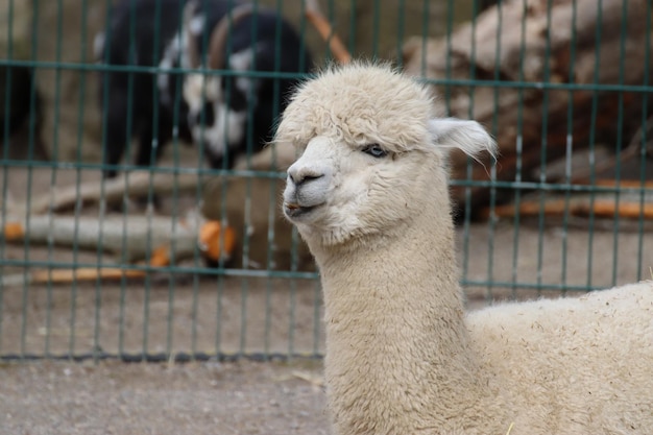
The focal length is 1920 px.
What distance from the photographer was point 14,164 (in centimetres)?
1107

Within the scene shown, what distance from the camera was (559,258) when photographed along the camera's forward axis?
15.3 m

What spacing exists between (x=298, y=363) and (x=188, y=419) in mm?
2249

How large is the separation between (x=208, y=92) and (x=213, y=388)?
840cm

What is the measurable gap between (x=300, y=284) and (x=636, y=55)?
3.25m

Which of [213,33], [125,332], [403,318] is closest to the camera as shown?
[403,318]

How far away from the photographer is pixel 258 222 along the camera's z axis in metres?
15.0

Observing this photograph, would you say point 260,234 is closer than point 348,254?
No

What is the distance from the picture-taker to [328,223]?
5631mm

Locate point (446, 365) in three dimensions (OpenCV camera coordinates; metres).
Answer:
(0.36, 0.44, 5.70)

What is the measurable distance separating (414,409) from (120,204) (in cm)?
1238

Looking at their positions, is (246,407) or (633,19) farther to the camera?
(633,19)

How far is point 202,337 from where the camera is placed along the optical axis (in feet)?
42.4

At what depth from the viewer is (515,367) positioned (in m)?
5.91

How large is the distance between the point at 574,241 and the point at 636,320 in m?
10.0

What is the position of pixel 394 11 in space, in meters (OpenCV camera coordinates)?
(0.89, -2.67, 24.96)

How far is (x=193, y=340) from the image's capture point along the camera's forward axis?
11.3 m

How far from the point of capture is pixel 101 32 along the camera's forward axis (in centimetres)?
2212

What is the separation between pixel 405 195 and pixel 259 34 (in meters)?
13.7

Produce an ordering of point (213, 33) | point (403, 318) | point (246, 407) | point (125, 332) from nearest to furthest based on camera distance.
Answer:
point (403, 318)
point (246, 407)
point (125, 332)
point (213, 33)

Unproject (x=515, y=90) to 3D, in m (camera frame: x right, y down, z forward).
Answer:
(1.41, -0.95, 14.27)

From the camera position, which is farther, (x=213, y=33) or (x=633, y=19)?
(x=213, y=33)

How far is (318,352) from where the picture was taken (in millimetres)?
11781
